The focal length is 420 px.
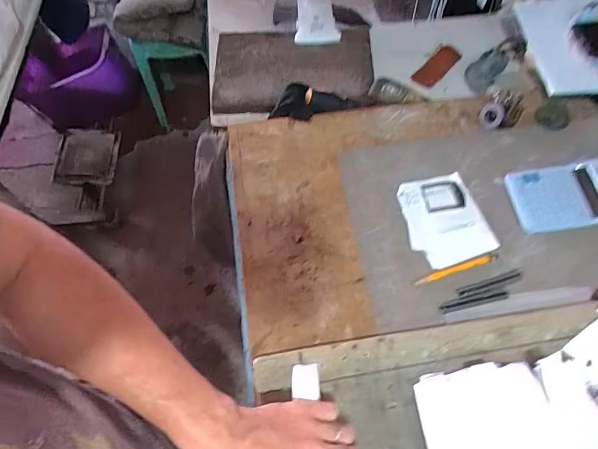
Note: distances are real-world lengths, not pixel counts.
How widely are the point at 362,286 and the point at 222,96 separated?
46.2cm

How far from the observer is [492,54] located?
2.534ft

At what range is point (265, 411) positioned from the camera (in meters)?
0.383

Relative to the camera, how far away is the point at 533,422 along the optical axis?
1.356ft

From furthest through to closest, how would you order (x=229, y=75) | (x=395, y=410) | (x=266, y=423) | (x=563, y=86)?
1. (x=229, y=75)
2. (x=563, y=86)
3. (x=395, y=410)
4. (x=266, y=423)

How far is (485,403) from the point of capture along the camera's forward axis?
1.390 ft

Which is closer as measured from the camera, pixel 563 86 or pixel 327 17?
pixel 563 86

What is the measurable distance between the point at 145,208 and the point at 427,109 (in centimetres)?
128.2

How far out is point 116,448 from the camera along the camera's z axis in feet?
1.032

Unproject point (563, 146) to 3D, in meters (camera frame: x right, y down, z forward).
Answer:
(0.408, -0.120, 0.630)

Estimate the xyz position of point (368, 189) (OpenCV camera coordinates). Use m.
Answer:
(0.099, -0.050, 0.591)

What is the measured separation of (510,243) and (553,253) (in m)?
0.057

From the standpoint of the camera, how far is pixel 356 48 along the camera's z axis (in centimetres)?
79.1

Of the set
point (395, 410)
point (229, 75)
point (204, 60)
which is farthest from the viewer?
point (204, 60)

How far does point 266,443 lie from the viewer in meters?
0.353

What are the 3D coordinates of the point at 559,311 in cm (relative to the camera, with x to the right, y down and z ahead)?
(31.4, 10.6, 49.1)

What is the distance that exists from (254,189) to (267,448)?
1.181 ft

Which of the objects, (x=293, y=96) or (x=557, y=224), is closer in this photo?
(x=557, y=224)

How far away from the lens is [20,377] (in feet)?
1.068

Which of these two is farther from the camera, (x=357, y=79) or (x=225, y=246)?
(x=225, y=246)

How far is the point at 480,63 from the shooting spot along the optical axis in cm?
72.7

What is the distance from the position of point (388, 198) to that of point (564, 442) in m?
0.345

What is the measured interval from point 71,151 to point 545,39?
1542mm
